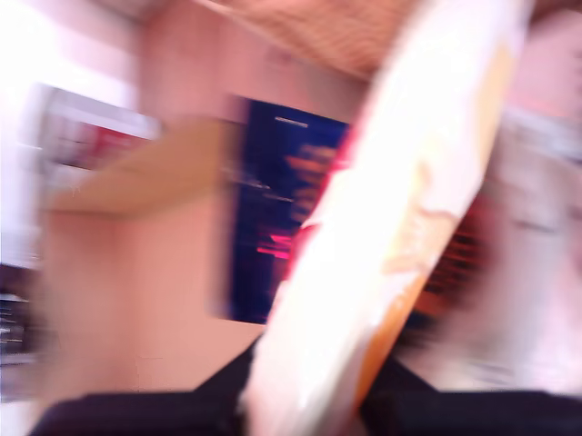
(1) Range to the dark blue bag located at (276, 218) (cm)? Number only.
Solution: 18.3
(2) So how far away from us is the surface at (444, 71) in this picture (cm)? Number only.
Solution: 8.1
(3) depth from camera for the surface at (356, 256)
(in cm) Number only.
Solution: 7.1
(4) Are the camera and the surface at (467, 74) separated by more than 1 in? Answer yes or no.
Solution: Yes.
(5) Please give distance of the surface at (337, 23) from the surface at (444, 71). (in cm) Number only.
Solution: 11.8
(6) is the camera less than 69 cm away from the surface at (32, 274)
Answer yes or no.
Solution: Yes.
